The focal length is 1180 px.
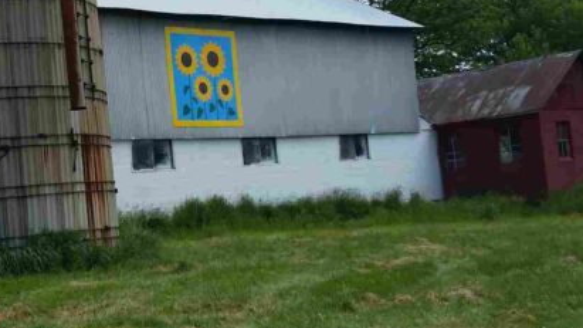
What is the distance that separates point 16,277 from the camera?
18.5m

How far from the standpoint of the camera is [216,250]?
862 inches

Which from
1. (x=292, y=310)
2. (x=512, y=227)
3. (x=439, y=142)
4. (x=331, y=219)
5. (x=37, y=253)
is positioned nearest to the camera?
(x=292, y=310)

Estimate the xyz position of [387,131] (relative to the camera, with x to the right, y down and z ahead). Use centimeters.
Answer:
(299, -103, 3783)

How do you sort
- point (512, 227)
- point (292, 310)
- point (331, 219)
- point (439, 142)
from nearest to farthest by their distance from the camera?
1. point (292, 310)
2. point (512, 227)
3. point (331, 219)
4. point (439, 142)

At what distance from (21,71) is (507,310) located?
9596 millimetres

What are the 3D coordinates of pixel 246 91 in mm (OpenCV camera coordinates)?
(-1260, -1993, 32652)

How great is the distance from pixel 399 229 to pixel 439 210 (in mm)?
7533

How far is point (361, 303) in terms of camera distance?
14.4 metres

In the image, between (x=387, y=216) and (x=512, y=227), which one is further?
(x=387, y=216)

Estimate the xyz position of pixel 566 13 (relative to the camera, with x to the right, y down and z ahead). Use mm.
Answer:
(13892, -7676, 62486)

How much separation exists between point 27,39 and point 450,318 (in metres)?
9.71

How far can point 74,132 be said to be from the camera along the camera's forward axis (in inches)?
787

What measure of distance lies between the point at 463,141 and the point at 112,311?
26693 millimetres

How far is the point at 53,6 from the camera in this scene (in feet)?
65.3

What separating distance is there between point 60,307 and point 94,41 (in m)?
7.30

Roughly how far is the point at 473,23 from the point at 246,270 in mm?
41091

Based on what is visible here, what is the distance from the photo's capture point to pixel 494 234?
23.5 meters

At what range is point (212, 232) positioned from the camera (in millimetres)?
28169

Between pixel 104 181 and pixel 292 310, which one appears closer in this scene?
pixel 292 310

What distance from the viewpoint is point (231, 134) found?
32.0m

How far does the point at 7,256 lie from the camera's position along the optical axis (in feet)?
62.4

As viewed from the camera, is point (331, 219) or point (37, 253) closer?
point (37, 253)
